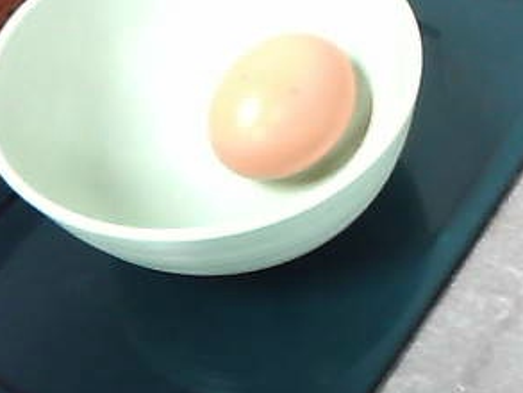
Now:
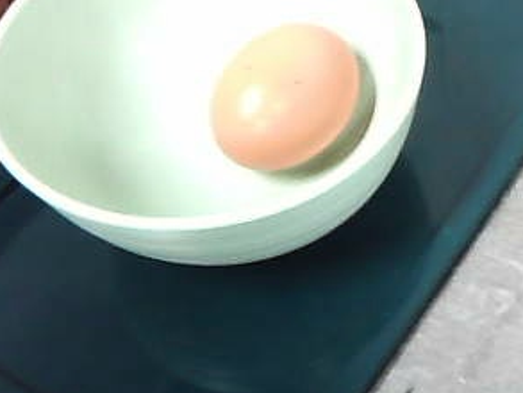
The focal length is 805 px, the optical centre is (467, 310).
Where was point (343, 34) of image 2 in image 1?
[340, 44]
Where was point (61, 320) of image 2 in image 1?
[61, 331]
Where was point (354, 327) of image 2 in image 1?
[353, 336]
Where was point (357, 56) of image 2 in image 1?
[354, 65]
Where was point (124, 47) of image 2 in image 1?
[122, 59]
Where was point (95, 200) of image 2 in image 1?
[94, 212]
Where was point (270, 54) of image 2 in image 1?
[267, 64]
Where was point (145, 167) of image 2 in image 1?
[144, 177]
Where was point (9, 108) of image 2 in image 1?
[8, 121]
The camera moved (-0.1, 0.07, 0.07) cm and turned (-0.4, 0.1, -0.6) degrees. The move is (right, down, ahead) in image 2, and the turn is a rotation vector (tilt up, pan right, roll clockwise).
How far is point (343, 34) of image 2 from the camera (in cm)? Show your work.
In image 1: (340, 44)
Lens distortion: small
With the camera's turn undone = (340, 44) rotated by (0.4, -0.1, 0.6) degrees = (341, 36)
Shift in x = 341 - 343 = -2 px, too small to triangulate
Depth ~ 27.9 cm
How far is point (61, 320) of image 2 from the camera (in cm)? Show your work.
In image 1: (61, 331)
Lens distortion: small
With the camera's turn undone = (61, 331) rotated by (0.4, -0.1, 0.6) degrees = (59, 321)
Shift in x = 59 - 61 = -2 px, too small to triangulate
Depth ~ 26.6 cm
